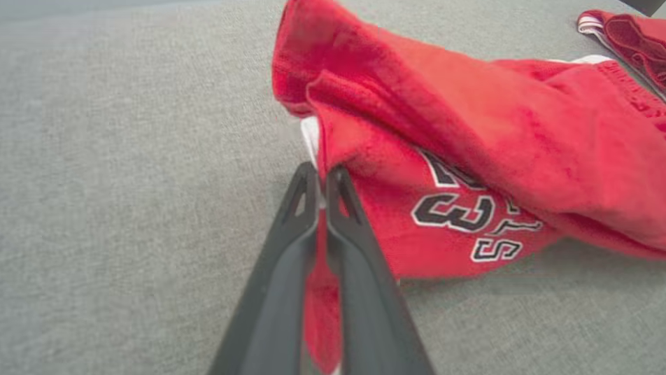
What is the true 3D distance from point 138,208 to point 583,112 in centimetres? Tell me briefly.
About 19.6cm apart.

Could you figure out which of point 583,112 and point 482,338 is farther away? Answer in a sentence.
Point 482,338 lies farther out.

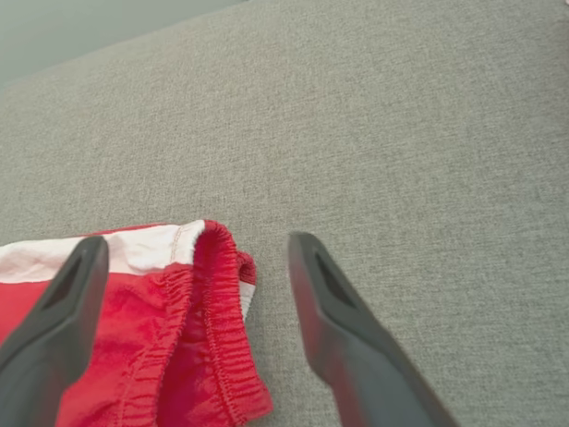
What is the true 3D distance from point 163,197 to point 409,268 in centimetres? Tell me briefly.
About 14.7cm apart.

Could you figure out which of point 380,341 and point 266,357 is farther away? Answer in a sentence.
Point 266,357 lies farther out.

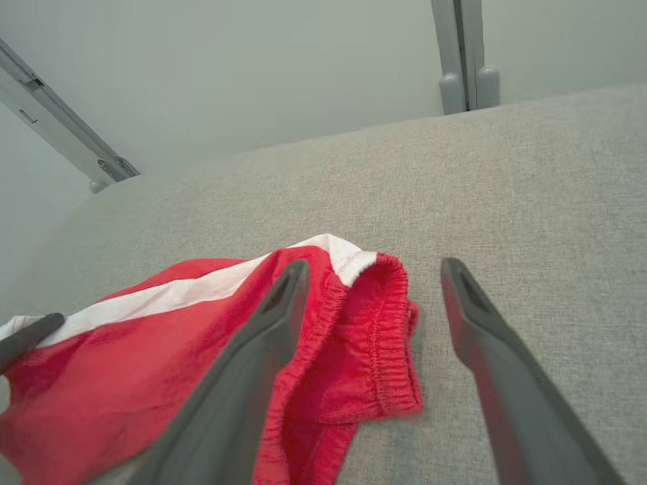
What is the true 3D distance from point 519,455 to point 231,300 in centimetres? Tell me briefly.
About 17.8cm apart.

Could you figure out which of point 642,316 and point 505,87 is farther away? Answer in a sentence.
Point 505,87 lies farther out.

